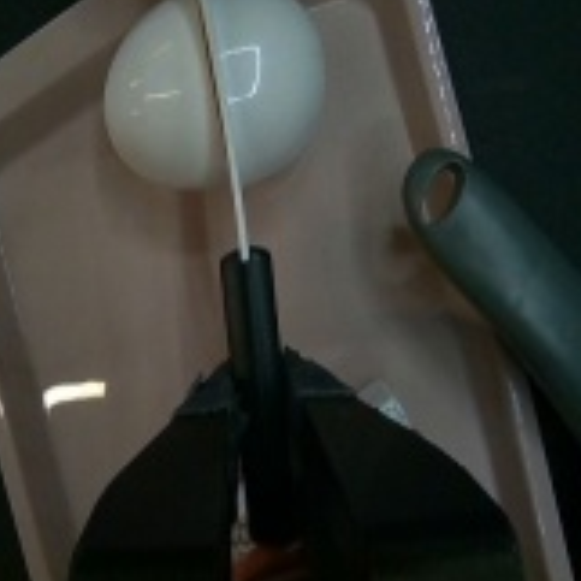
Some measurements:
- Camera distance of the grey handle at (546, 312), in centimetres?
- 14.2 cm
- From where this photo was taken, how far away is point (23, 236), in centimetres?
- 16.7 cm
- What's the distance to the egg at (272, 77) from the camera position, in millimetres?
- 139 mm
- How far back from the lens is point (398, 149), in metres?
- 0.170 m
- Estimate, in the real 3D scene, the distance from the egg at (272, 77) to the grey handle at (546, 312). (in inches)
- 3.1 in
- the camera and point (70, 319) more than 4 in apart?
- yes
